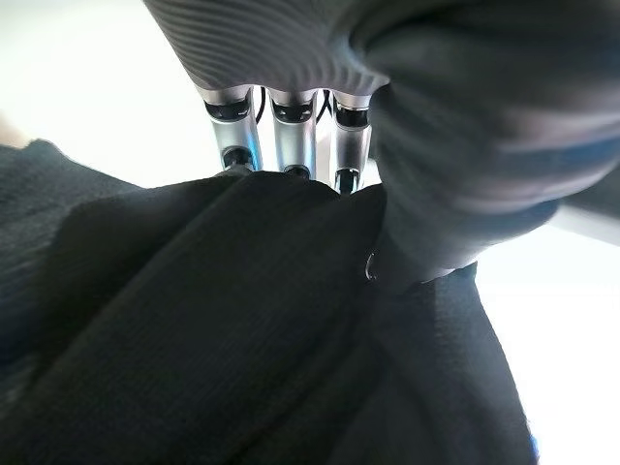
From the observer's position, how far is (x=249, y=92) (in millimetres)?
118

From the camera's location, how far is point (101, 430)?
6.6 cm

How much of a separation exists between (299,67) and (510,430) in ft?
0.321

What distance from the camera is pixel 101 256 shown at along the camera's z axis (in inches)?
3.08

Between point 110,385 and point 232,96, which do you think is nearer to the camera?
point 110,385

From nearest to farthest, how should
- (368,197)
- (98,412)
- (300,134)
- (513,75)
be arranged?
(513,75), (98,412), (368,197), (300,134)

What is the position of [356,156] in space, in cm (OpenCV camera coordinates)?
(1.9, -4.4, 14.3)

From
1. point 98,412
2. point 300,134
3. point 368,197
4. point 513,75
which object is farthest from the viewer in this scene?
point 300,134

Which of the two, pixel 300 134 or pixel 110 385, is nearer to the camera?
pixel 110 385

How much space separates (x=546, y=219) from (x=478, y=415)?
0.145ft

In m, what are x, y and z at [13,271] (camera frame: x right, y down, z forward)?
(-0.067, 0.005, 0.066)

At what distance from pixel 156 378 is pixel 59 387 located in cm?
1.8

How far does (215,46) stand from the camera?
79mm

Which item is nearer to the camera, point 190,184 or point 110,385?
point 110,385

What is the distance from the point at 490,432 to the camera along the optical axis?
61 millimetres

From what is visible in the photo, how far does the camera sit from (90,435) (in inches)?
2.59

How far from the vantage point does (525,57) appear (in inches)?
1.47

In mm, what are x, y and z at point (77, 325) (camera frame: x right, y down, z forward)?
(-56, 17, 70)

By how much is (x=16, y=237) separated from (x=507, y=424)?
116mm

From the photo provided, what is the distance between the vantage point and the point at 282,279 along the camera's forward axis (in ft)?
0.285

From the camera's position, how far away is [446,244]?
2.91 inches
